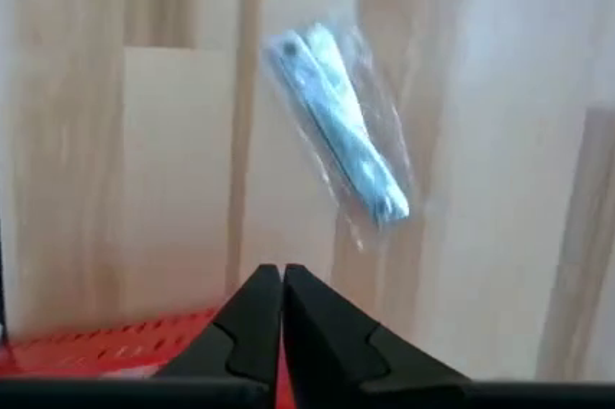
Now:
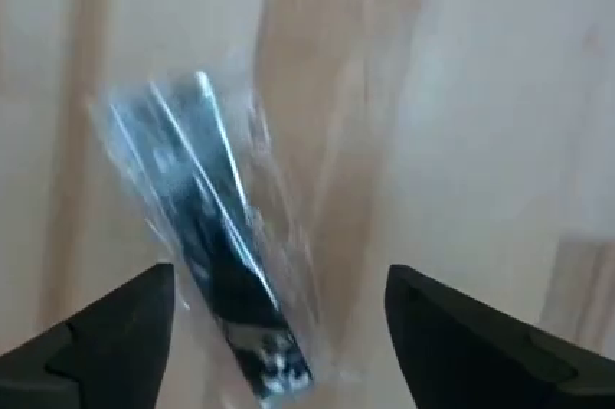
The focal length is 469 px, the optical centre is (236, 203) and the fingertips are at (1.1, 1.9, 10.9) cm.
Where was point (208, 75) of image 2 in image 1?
[328, 21]
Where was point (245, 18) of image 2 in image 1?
out of view
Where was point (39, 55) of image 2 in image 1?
[221, 21]
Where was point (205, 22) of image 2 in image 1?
out of view
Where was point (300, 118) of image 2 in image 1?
[389, 42]
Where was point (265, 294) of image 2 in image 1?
[375, 155]
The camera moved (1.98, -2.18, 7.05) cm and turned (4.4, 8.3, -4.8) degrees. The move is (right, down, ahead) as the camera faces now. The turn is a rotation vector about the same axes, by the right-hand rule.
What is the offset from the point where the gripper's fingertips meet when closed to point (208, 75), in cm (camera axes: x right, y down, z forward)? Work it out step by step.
Same point in image 1: (328, 21)
Lens distortion: small
Without the rotation = (328, 21) rotated by (-4.4, -8.3, 4.8) degrees = (270, 69)
Parallax in x = 270 − 208 = 62 px
Pixels from centre = 270 − 236 = 34 px
Depth = (focal length × move right − pixels from centre × move ahead) ÷ parallax = (469 × 1.98 − 34 × 7.05) ÷ 62 = (928.62 − 239.7) ÷ 62 = 688.92 ÷ 62 = 11.1 cm
Right of the camera = (x − centre x) × depth ÷ focal length = (208 − 236) × 11.1 ÷ 469 = -0.7 cm
Down from the camera = (y − centre y) × depth ÷ focal length = (75 − 203) × 11.1 ÷ 469 = -3.0 cm
Offset = (right, down, depth) − fingertips = (-0.7, -3.0, 11.1) − (1.1, 1.9, 10.9) = (-1.8, -4.9, 0.2) cm
Between the fingers? no
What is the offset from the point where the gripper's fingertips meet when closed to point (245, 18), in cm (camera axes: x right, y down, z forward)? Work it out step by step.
Same point in image 1: out of view, so can't triangulate
Depth by eye ≈ 11.0 cm
Right of the camera = (x − centre x) × depth ÷ focal length = (245 − 236) × 11.0 ÷ 469 = 0.2 cm
Down from the camera = (y − centre y) × depth ÷ focal length = (18 − 203) × 11.0 ÷ 469 = -4.3 cm
Offset = (right, down, depth) − fingertips = (0.2, -4.3, 11.0) − (1.1, 1.9, 10.9) = (-0.9, -6.2, 0.1) cm
Between the fingers? no
